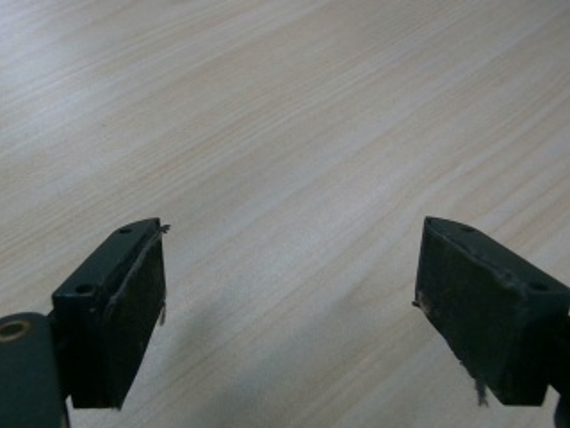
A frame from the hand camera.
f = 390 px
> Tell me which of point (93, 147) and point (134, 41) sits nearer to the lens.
Point (93, 147)
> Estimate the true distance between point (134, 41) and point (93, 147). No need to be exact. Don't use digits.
Three inches
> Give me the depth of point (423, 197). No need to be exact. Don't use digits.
Six inches
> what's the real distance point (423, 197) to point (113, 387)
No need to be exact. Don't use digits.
Five inches
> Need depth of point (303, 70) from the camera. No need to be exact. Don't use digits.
Seven inches
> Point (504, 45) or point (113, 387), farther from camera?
Point (504, 45)
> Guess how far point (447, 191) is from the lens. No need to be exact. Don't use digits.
Six inches
